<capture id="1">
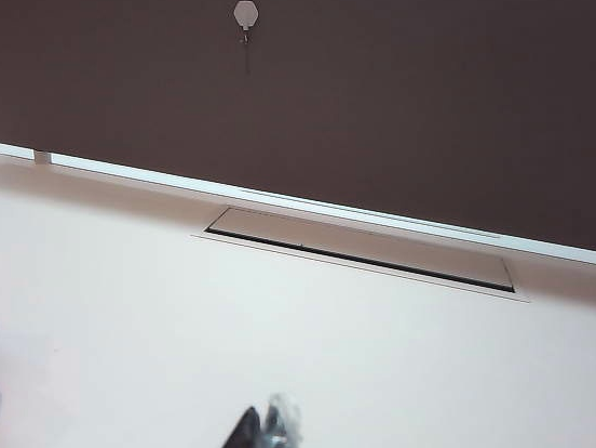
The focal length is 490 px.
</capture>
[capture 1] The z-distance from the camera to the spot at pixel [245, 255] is 556 mm.
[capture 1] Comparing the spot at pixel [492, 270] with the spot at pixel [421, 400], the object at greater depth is the spot at pixel [492, 270].
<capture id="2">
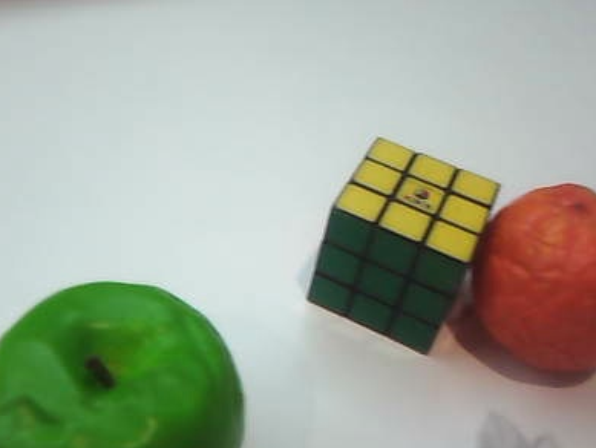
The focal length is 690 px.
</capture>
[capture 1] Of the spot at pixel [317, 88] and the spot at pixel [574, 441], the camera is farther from the spot at pixel [317, 88].
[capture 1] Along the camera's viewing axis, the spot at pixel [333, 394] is 365 mm out.
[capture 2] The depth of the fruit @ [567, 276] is 262 mm.
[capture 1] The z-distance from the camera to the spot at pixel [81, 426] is 314 mm.
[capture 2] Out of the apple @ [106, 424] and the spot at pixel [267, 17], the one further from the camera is the spot at pixel [267, 17].
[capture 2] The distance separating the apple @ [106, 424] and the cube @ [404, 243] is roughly 135 mm.
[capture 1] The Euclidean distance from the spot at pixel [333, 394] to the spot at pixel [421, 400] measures 68 mm.
